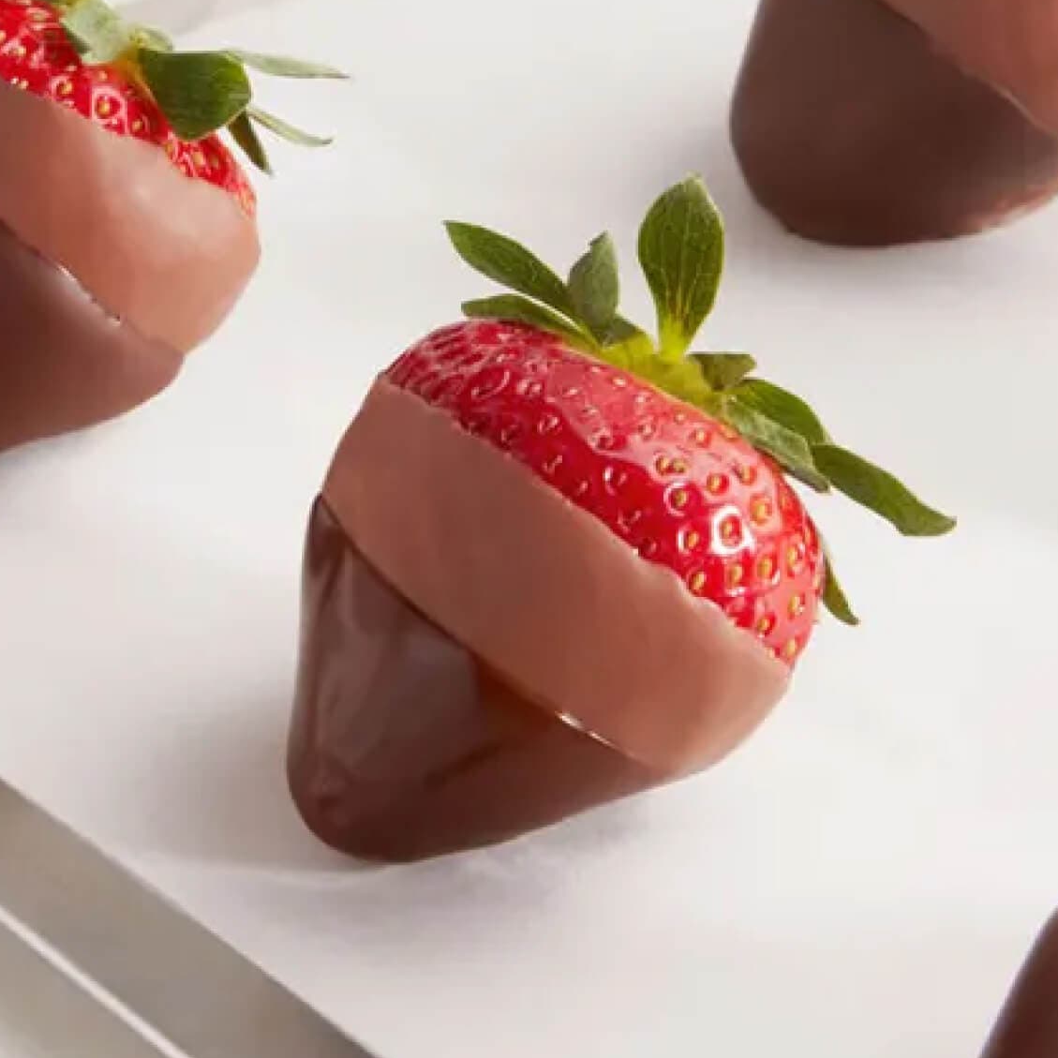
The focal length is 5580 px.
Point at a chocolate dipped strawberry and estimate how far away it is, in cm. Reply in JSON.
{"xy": [561, 556], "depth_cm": 42.1}
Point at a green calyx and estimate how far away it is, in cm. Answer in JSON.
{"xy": [675, 357], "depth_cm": 43.5}
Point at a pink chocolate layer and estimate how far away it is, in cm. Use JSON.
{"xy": [545, 588], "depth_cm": 42.1}
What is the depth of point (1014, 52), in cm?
50.9
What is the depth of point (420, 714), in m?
0.423
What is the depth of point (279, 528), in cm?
47.0
